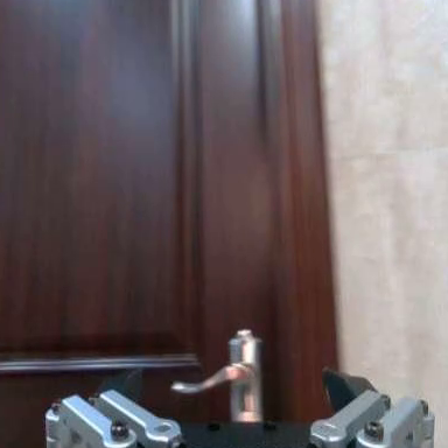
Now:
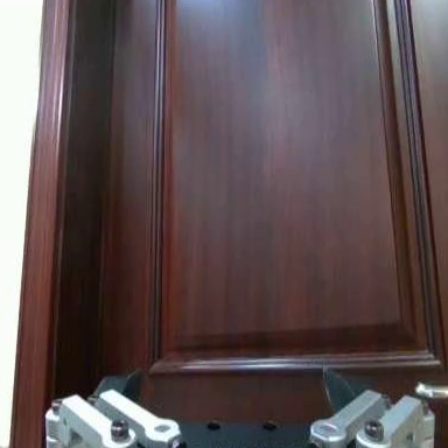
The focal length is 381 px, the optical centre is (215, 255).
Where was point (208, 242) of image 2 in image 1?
[13, 244]
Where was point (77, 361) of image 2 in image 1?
out of view
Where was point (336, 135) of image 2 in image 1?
[136, 163]
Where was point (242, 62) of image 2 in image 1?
[58, 72]
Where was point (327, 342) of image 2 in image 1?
[116, 345]
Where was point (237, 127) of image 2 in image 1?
[49, 136]
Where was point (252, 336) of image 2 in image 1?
[51, 338]
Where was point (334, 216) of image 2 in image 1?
[129, 234]
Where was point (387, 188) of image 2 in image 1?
[172, 216]
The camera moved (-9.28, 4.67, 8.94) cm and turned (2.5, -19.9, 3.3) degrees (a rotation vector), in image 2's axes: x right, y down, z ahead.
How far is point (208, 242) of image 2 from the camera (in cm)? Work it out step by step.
Same point in image 1: (13, 244)
Lens distortion: small
Corrected for the turn = (13, 244) rotated by (-2.5, 19.9, -3.3) degrees = (161, 268)
Disparity in x = 161 − 208 = -47 px
Pixels from centre = 161 − 215 = -54 px
Depth = (focal length × move right − pixels from centre × move ahead) / disparity = (381 × (-9.28) − (-54) × 8.94) / (-47) = (-3535.68 − (-482.76)) / (-47) = -3052.92 / (-47) = 65.0 cm
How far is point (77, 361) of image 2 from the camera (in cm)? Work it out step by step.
Same point in image 1: out of view, so can't triangulate
Depth ≈ 66.6 cm
